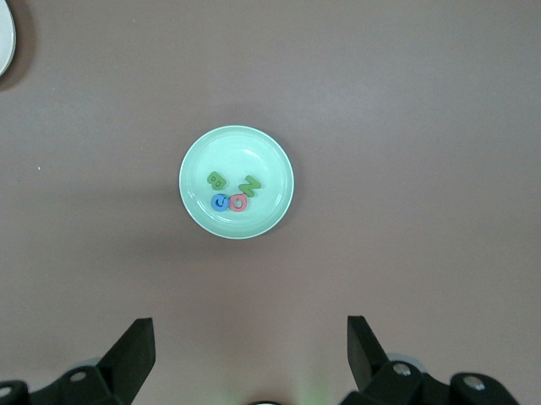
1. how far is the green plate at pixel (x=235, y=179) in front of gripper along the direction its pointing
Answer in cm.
42.8cm
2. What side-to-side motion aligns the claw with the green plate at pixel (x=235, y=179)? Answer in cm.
left by 5.1cm
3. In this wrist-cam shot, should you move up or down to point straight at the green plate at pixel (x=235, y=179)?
up
